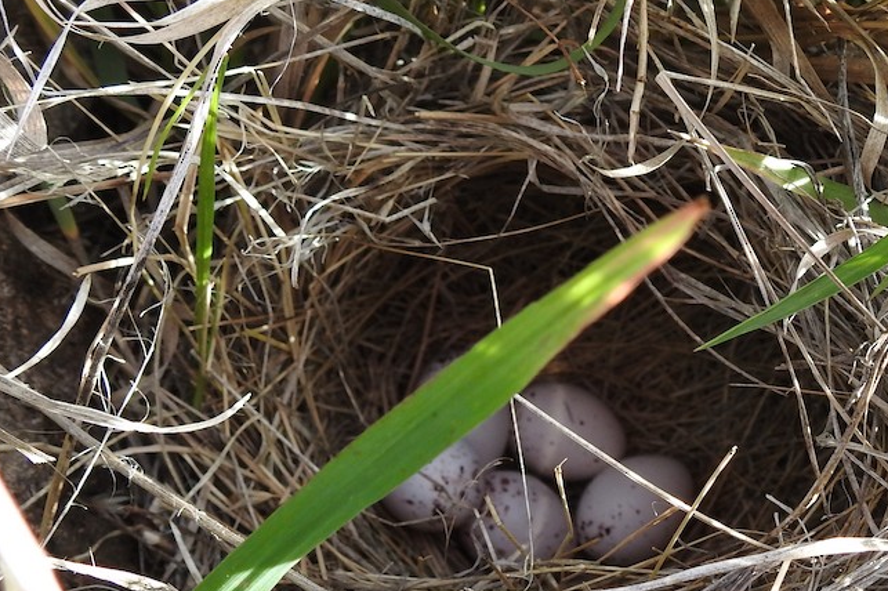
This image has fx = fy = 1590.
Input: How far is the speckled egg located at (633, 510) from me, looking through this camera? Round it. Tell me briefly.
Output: Looks like 22 centimeters.
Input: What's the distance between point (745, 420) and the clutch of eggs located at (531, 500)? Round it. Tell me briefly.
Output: Looks like 3 centimeters.
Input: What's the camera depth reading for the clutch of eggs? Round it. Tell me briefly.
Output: About 22 centimeters from the camera.
